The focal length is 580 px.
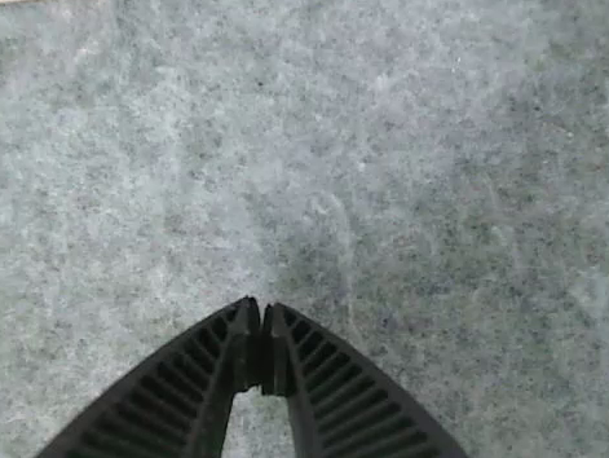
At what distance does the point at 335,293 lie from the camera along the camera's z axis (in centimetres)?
13.9

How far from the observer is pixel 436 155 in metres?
0.141

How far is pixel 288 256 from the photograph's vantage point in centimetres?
14.1

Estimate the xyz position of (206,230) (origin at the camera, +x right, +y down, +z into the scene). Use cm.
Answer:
(-2.4, 0.0, 14.4)

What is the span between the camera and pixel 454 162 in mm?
141

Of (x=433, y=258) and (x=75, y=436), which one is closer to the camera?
(x=75, y=436)

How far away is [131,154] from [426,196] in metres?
0.074

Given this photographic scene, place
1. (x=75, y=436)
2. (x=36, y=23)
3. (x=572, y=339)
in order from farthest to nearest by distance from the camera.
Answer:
(x=36, y=23) > (x=572, y=339) > (x=75, y=436)

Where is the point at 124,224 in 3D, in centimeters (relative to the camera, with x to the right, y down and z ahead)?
(-4.5, -0.1, 14.6)

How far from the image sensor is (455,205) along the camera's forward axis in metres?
0.139

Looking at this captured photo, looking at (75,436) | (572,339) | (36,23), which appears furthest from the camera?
(36,23)

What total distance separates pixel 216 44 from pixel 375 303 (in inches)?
3.02

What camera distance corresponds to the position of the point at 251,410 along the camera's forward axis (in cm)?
13.7

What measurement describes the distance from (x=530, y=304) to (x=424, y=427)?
5.8 cm

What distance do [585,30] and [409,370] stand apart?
9.3cm

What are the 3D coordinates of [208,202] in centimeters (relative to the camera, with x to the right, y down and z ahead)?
(-2.4, -0.7, 14.5)

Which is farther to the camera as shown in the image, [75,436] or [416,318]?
[416,318]

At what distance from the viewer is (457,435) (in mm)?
134

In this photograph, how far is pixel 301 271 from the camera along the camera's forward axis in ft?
0.461

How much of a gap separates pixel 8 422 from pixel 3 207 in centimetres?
5.3

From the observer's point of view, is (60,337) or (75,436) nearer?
(75,436)

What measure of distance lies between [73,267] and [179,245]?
2.7 cm

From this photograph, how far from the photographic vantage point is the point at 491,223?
0.454ft
